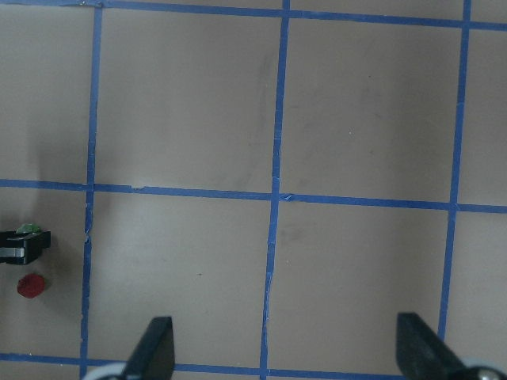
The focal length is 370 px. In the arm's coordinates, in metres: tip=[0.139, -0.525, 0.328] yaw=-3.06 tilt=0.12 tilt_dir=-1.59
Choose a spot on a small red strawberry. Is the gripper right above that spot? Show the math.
Small red strawberry: at (30, 285)
Going straight down, the gripper lands at: (263, 238)
Error right in the picture: about -0.301 m
Error up in the picture: about -0.051 m
Picture right, in the arm's axes = (cos(yaw), sin(yaw)) = (cos(-3.06), sin(-3.06)) = (-0.997, -0.082)
Picture up, in the arm's axes = (-sin(yaw), cos(yaw)) = (0.082, -0.997)
Move = error right * picture right + error up * picture up = -0.301 * (-0.997, -0.082) + (-0.051) * (0.082, -0.997) = (0.296, 0.076) m
New position = tip + move = (0.139, -0.525) + (0.296, 0.076) = (0.435, -0.449) m
Distance to move = sqrt(0.296^2 + 0.076^2) = 0.306 m
Lined up (within 0.02 m)? 0.306 >= 0.02, so no
